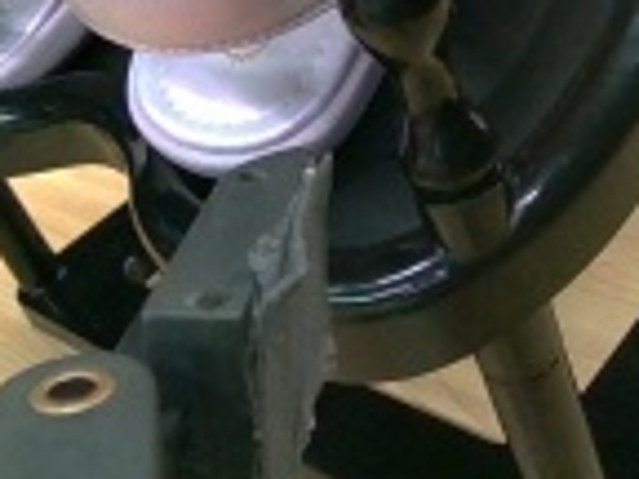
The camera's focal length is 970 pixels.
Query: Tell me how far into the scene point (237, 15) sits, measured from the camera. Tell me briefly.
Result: The z-distance from the camera to point (237, 15) is 15.3 cm.
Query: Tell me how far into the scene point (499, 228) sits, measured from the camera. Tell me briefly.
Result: The z-distance from the camera to point (499, 228) is 15.0 cm.
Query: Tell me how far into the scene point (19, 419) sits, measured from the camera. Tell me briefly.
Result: The z-distance from the camera to point (19, 419) is 6.8 cm.
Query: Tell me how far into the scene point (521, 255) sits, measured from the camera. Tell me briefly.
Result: The z-distance from the camera to point (521, 255) is 15.1 cm.
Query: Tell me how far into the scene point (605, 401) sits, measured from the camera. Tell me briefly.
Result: The z-distance from the camera to point (605, 401) is 23.9 cm.
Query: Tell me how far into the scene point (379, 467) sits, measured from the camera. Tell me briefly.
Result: The z-distance from the camera to point (379, 467) is 25.2 cm.
